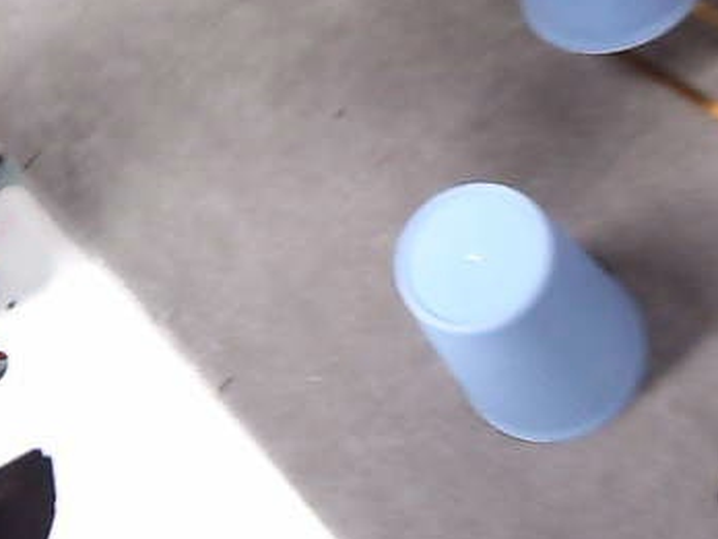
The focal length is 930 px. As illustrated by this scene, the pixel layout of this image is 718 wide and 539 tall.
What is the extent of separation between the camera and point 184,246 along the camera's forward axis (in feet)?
1.680

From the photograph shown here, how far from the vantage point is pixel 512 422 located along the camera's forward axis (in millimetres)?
382

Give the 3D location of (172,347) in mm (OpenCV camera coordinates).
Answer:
(-97, 41, 490)

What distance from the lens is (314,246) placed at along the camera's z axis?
18.79 inches

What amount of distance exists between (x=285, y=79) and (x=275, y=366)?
170mm

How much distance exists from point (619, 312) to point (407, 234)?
0.324ft

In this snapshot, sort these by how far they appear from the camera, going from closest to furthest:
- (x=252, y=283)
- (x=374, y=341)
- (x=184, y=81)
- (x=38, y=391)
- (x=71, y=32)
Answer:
(x=374, y=341) → (x=252, y=283) → (x=38, y=391) → (x=184, y=81) → (x=71, y=32)

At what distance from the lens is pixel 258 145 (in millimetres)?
518

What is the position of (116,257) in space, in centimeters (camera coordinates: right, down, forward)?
(-13.7, -0.7, 52.9)

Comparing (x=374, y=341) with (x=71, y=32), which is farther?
(x=71, y=32)

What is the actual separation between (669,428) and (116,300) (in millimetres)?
300

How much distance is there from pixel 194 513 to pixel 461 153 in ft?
0.712

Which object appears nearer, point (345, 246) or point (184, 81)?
point (345, 246)

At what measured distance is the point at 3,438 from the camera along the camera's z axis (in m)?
0.514

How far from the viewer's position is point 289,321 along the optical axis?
466 millimetres

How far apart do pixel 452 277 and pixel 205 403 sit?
7.79 inches

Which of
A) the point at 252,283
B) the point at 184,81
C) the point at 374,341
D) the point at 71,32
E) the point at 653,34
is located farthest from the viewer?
the point at 71,32

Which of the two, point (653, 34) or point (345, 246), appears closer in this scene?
point (653, 34)

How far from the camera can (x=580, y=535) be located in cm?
37.2

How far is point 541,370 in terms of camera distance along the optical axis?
33.5 centimetres

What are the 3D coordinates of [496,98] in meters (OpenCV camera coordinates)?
(0.069, -0.087, 0.466)

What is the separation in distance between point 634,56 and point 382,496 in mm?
239

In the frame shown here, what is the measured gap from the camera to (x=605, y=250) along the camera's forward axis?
41.3 cm
